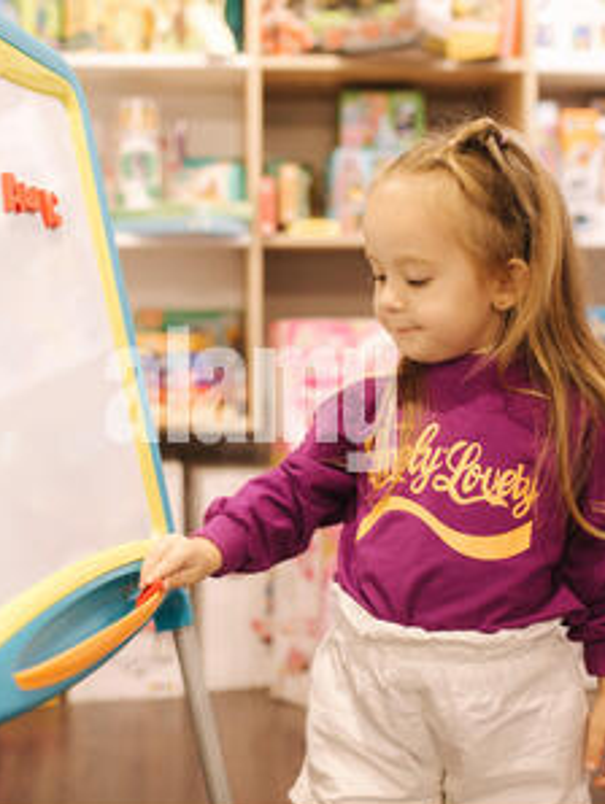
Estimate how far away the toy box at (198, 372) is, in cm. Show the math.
Endpoints: (191, 309), (191, 432)
Real size ≈ 28.1 cm
Apparent size = 432 - 309 = 123 px
Focal length ≈ 980 px
Distance = focal length × real size / apparent size = 980 × 28.1 / 123 = 223.9 cm
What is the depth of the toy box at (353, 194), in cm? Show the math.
Endpoints: (382, 150), (343, 231)
Real size ≈ 20.4 cm
Apparent size = √((382 - 343)² + (231 - 150)²) = 90 px
Distance = focal length × real size / apparent size = 980 × 20.4 / 90 = 222.1 cm
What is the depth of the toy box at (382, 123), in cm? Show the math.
Endpoints: (338, 120), (426, 120)
Real size ≈ 20.6 cm
Apparent size = 426 - 338 = 88 px
Distance = focal length × real size / apparent size = 980 × 20.6 / 88 = 229.4 cm
